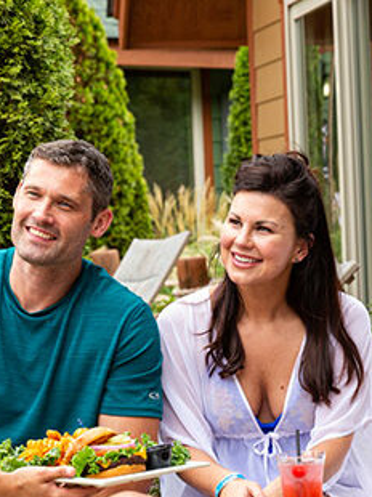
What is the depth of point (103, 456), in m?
2.668
